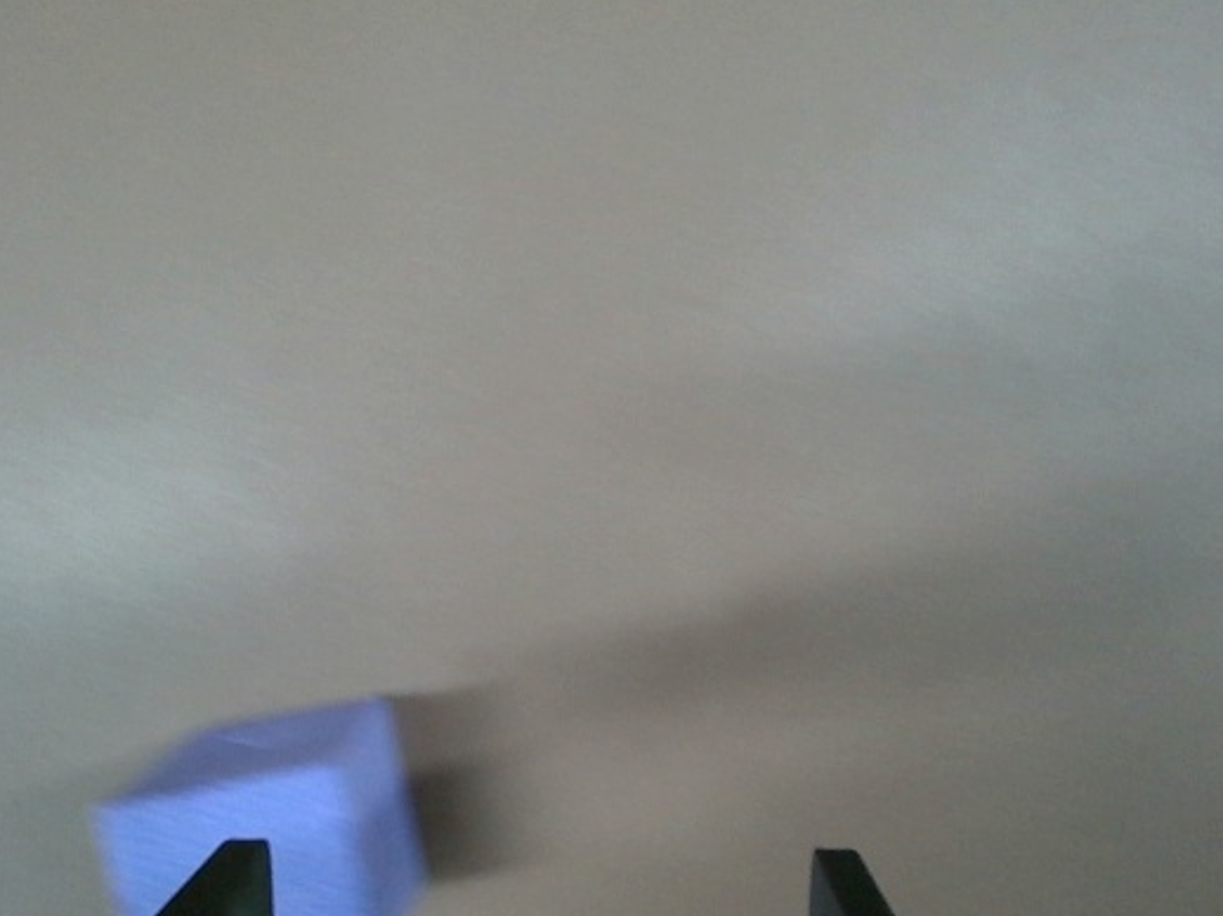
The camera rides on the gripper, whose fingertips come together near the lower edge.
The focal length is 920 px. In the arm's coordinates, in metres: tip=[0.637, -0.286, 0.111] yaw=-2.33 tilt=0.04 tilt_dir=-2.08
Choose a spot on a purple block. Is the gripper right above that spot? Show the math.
Purple block: at (305, 780)
Where the gripper would land: (552, 724)
Error right in the picture ~ -0.057 m
Error up in the picture ~ 0.005 m (measured parallel to the ground, though from here the point appears below the landing spot)
Picture right, in the arm's axes = (cos(yaw), sin(yaw)) = (cos(-2.33), sin(-2.33)) = (-0.688, -0.725)
Picture up, in the arm's axes = (-sin(yaw), cos(yaw)) = (0.725, -0.688)
Move = error right * picture right + error up * picture up = -0.057 * (-0.688, -0.725) + 0.005 * (0.725, -0.688) = (0.043, 0.038) m
Target = tip + move = (0.637, -0.286) + (0.043, 0.038) = (0.680, -0.248) m
Length of the move = sqrt(0.043**2 + 0.038**2) = 0.057 m
Lined up (within 0.02 m)? 0.057 >= 0.02, so no
